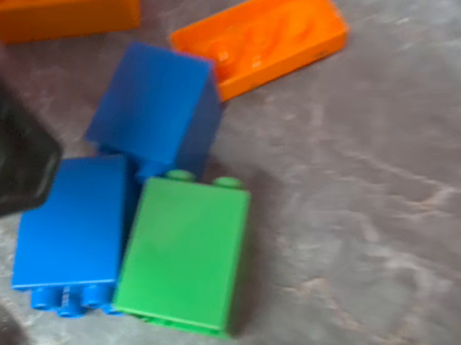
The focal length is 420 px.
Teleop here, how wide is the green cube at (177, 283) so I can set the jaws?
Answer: 0.033 meters
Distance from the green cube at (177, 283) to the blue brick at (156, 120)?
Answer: 0.051 meters
